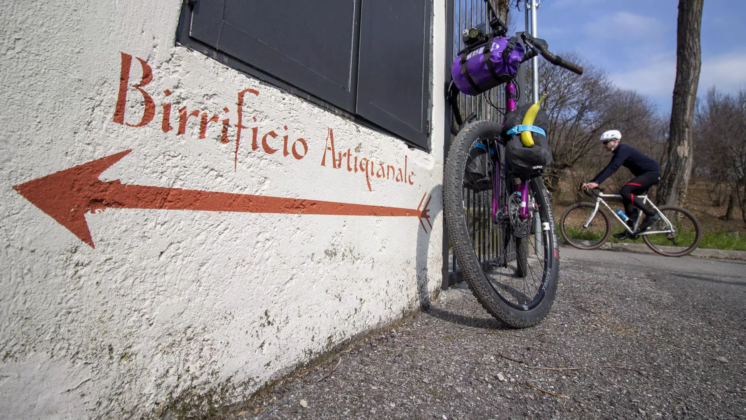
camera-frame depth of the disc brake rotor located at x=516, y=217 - 147.9 centimetres.
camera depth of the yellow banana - 134.5 centimetres.
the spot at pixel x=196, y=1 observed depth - 75.9 centimetres.
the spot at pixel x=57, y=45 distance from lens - 62.6 centimetres.
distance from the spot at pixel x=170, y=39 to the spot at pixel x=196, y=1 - 9.1 centimetres.
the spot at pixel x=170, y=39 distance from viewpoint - 73.0 centimetres.
